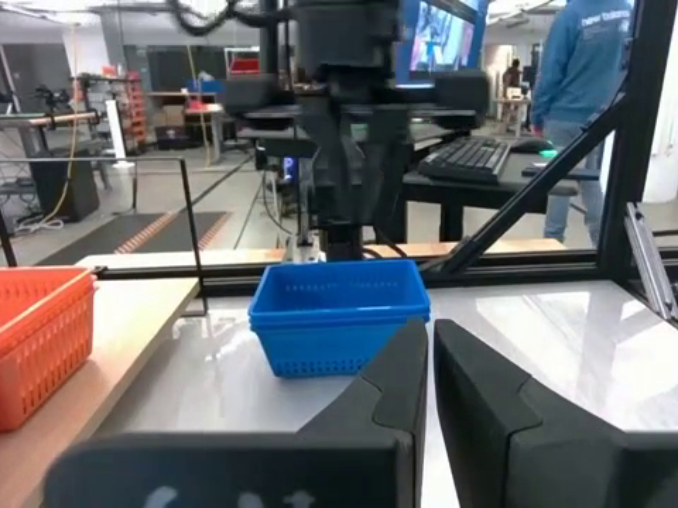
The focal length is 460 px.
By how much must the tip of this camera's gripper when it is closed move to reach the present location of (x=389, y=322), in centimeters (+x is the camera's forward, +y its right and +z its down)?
(26.6, 2.0, 3.6)

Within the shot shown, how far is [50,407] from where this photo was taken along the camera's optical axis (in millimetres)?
328

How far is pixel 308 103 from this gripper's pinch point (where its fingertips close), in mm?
229

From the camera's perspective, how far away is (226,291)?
1.889 feet

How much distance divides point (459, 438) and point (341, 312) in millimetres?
295

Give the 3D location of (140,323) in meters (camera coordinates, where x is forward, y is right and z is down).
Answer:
(0.429, -0.176, 0.063)

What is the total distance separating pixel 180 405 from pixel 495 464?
36.7 cm

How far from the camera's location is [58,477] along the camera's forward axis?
0.125 feet

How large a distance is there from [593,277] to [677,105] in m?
3.491

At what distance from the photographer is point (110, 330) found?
42.2cm

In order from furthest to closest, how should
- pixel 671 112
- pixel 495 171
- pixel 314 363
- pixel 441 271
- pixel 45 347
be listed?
pixel 671 112, pixel 495 171, pixel 441 271, pixel 314 363, pixel 45 347

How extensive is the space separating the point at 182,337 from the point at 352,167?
0.274 m

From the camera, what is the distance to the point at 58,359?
0.338 m

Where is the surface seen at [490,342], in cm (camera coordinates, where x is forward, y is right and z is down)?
(44.9, 15.4, 9.0)

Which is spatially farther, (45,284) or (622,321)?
(622,321)

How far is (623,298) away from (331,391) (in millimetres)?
383

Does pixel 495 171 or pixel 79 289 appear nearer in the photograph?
pixel 79 289

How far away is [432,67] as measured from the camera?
0.954 metres

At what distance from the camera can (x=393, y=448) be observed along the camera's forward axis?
3.4 centimetres

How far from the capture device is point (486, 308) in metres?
0.514

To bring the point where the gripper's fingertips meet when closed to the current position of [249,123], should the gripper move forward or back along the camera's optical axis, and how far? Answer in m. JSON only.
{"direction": "forward", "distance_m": 0.241}

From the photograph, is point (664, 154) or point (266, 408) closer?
point (266, 408)

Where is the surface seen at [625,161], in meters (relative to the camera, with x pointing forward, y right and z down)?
(0.517, 0.346, -0.112)

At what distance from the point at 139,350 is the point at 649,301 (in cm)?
54.7

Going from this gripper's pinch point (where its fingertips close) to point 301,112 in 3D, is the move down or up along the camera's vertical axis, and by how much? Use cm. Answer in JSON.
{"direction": "up", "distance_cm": 11.2}

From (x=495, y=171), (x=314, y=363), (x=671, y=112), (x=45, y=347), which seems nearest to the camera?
(x=45, y=347)

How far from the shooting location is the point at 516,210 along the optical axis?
544 millimetres
